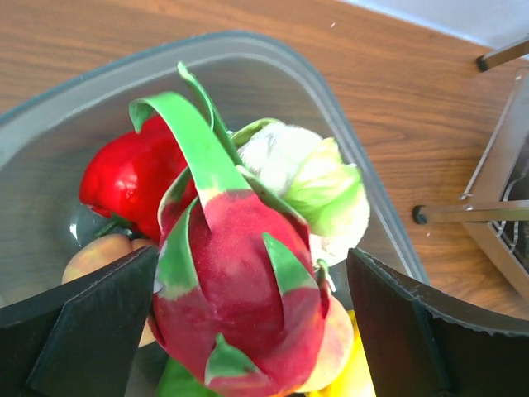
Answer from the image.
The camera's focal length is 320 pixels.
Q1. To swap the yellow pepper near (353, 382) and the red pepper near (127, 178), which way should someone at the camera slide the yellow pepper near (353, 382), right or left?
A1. left

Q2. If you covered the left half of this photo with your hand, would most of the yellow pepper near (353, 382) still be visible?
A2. yes

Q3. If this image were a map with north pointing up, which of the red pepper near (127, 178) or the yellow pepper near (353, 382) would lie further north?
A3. the red pepper

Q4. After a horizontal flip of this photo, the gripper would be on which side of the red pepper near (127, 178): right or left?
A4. left

